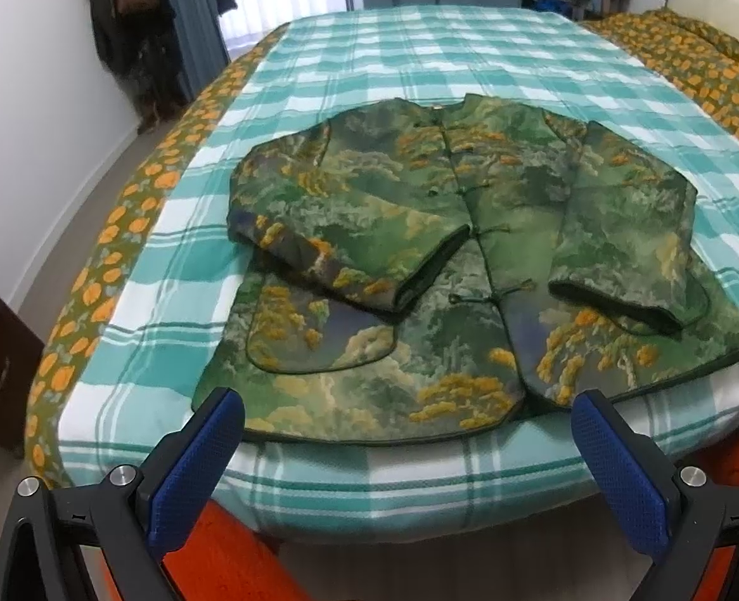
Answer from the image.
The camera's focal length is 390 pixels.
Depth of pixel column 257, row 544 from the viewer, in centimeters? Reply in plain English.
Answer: In camera coordinates, pixel column 257, row 544 has a depth of 29.4 centimeters.
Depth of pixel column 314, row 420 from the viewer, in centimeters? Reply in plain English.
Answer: In camera coordinates, pixel column 314, row 420 has a depth of 30.3 centimeters.
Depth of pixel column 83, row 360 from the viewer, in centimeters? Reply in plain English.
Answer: In camera coordinates, pixel column 83, row 360 has a depth of 39.4 centimeters.
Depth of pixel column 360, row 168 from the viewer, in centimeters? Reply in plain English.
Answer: In camera coordinates, pixel column 360, row 168 has a depth of 55.9 centimeters.
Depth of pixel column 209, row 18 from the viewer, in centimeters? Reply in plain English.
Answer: In camera coordinates, pixel column 209, row 18 has a depth of 203.3 centimeters.
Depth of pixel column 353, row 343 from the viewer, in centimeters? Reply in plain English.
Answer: In camera coordinates, pixel column 353, row 343 has a depth of 34.9 centimeters.
